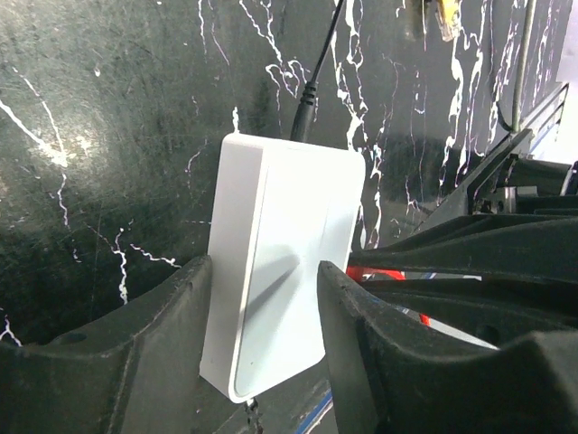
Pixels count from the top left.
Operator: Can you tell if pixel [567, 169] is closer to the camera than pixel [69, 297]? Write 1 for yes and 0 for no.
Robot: 0
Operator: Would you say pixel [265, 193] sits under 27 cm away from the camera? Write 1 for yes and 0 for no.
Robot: 1
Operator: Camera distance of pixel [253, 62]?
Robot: approximately 14 cm
